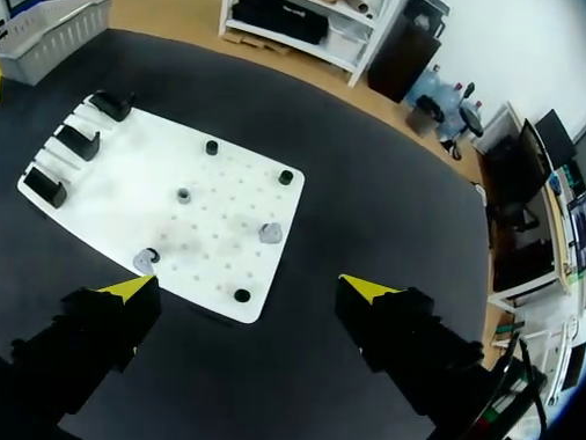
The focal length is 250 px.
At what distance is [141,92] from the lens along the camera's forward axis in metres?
0.238

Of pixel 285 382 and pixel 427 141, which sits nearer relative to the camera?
pixel 285 382

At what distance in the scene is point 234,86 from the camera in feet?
0.938

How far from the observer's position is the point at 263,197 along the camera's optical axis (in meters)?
0.232

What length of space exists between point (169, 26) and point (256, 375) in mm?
2312

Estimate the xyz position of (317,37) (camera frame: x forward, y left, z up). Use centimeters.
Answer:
(145.0, -23.8, 133.4)

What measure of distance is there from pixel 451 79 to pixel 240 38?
6.036ft

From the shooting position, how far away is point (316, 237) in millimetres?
240

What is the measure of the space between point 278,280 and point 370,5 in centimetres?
214.0

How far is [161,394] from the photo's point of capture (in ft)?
0.469

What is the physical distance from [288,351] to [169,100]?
0.305m

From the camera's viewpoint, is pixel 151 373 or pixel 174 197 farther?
pixel 174 197

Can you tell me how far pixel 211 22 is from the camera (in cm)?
152.4

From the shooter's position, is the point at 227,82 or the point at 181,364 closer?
the point at 181,364

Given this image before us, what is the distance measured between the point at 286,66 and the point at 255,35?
432 millimetres

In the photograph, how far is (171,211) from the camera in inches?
7.78

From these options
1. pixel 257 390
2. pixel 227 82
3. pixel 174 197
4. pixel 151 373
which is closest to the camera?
pixel 151 373

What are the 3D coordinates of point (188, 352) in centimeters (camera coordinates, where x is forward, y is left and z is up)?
(16.6, 8.0, -11.1)

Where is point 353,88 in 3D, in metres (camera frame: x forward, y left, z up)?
(1.664, -0.503, 0.992)

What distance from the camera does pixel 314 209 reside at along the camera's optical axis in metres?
0.252

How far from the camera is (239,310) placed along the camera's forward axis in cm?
18.8

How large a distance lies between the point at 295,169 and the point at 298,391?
0.225 meters

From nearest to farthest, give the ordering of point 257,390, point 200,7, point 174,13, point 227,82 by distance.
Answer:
point 257,390
point 227,82
point 174,13
point 200,7
